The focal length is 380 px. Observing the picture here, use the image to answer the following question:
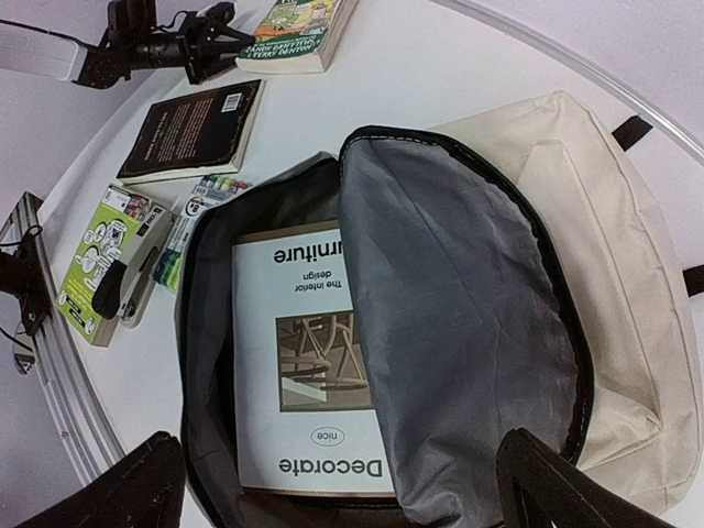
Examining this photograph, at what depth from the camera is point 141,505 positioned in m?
0.072

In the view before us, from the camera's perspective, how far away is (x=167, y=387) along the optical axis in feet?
1.219

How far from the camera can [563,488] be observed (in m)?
0.061

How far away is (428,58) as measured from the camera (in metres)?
0.409

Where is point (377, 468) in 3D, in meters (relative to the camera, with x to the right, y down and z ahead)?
(0.024, 0.147, 0.247)

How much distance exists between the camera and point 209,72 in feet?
1.584

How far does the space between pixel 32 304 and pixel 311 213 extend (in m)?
0.495

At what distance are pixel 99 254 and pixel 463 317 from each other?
44.8cm

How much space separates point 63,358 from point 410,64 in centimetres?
60.5

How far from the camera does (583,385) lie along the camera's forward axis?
0.193 meters

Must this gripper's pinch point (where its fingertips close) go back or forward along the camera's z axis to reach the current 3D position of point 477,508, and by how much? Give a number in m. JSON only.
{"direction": "forward", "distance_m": 0.089}

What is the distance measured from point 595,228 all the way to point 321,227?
0.213 meters

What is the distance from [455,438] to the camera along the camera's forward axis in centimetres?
21.7

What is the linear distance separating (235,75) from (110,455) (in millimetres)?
534

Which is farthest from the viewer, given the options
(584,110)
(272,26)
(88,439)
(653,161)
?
(272,26)

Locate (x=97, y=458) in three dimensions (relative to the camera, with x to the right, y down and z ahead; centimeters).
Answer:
(-30.6, 23.9, 35.9)

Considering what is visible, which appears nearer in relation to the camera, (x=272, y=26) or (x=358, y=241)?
(x=358, y=241)

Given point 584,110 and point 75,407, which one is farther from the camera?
point 75,407

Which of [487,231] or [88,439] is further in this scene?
[88,439]

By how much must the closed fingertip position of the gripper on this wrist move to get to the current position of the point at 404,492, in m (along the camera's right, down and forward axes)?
(0.036, 0.094, 0.117)

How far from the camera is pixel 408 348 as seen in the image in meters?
0.231

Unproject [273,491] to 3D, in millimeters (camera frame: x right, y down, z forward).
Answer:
(-55, 177, 258)

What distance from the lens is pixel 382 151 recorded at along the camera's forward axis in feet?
0.838

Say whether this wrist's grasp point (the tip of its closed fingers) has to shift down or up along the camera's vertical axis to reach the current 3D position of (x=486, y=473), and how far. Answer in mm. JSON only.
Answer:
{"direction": "down", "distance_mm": 77}

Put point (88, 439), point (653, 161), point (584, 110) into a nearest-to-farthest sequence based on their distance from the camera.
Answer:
point (584, 110) → point (653, 161) → point (88, 439)

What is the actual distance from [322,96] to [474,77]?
0.183 metres

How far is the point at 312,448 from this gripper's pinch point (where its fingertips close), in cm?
19.2
